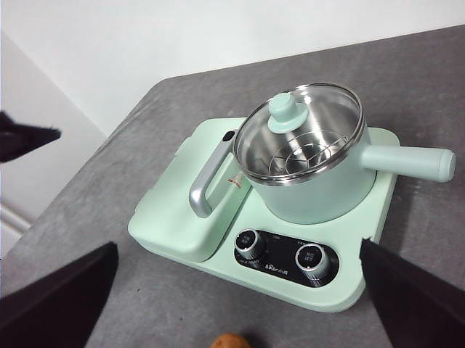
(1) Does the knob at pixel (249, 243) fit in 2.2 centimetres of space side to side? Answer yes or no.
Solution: No.
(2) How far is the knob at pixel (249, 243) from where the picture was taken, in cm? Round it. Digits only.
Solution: 39
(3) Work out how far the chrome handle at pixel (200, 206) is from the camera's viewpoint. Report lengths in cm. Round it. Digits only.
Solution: 43
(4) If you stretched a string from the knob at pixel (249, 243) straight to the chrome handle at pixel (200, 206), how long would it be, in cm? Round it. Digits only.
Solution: 8
